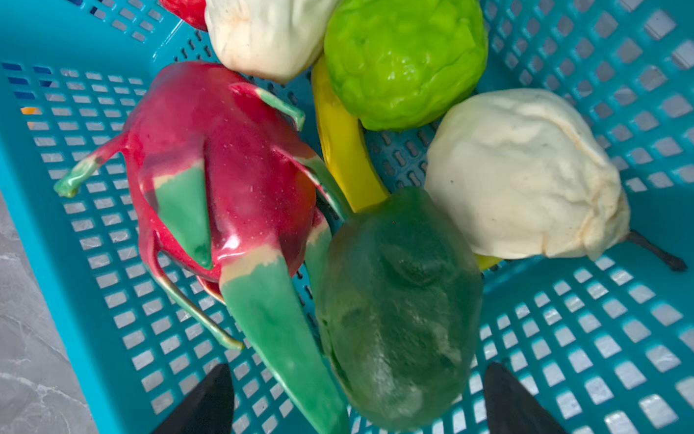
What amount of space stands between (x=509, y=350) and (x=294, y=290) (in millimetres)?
100

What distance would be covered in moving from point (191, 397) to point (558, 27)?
0.163 metres

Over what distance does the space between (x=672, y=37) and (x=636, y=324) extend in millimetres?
89

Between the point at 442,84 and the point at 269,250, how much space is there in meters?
0.103

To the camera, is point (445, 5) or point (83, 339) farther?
point (83, 339)

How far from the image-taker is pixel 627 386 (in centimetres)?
10.4

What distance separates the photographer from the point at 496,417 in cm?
8.9

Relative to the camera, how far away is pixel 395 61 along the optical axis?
0.128 metres

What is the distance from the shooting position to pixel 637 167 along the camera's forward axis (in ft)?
0.411

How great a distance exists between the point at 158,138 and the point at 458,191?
0.128m

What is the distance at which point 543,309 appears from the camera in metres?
0.154

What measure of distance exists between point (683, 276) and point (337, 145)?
15.2 cm

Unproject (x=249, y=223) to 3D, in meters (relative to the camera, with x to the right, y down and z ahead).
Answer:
(-0.043, 0.002, 0.150)

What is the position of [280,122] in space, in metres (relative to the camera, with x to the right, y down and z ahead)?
(-0.032, -0.044, 0.161)

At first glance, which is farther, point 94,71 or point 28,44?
point 94,71

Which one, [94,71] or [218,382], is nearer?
[218,382]

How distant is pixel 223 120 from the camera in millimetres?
148

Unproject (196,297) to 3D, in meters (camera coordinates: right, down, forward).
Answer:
(-0.087, 0.043, 0.199)

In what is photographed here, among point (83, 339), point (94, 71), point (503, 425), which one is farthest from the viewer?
point (94, 71)

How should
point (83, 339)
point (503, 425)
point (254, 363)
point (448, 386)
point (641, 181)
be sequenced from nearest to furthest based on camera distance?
1. point (503, 425)
2. point (448, 386)
3. point (641, 181)
4. point (83, 339)
5. point (254, 363)

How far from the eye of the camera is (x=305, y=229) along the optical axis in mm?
176

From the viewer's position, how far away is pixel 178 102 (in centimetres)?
14.8

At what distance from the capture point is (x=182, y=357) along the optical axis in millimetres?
186
